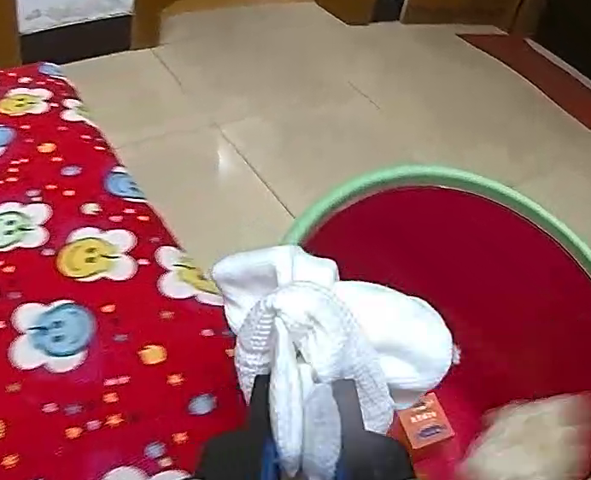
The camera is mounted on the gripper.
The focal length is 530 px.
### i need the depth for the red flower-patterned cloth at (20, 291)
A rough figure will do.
~0.22 m

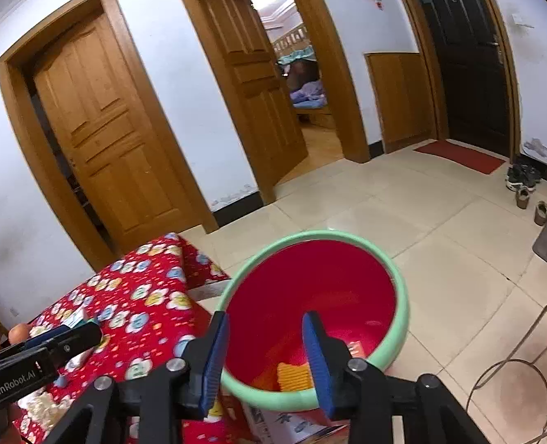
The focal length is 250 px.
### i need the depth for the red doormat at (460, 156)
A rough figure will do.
~1.63 m

